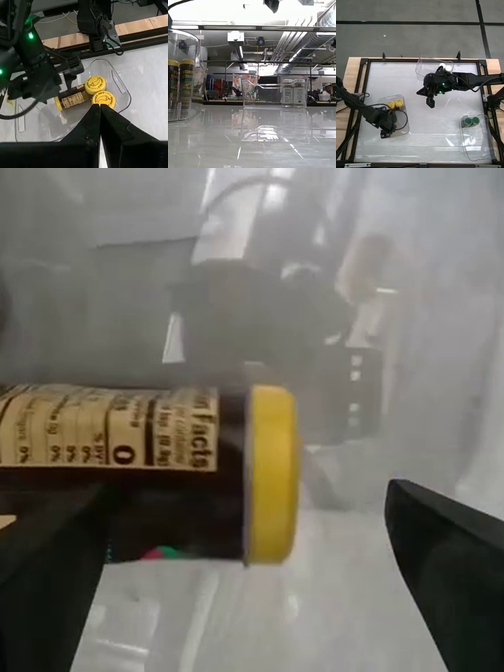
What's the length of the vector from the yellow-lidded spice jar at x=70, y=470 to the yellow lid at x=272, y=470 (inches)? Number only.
1.9
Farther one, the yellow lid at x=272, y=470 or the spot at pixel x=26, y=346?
spot at pixel x=26, y=346
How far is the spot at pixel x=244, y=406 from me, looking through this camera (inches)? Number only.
4.5
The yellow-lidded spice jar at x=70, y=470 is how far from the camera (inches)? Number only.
4.2
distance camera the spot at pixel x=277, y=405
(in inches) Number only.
4.5
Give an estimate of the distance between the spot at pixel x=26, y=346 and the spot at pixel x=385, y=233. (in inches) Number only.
5.2
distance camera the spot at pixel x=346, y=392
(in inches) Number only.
6.7
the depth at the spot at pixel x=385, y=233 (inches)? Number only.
6.2
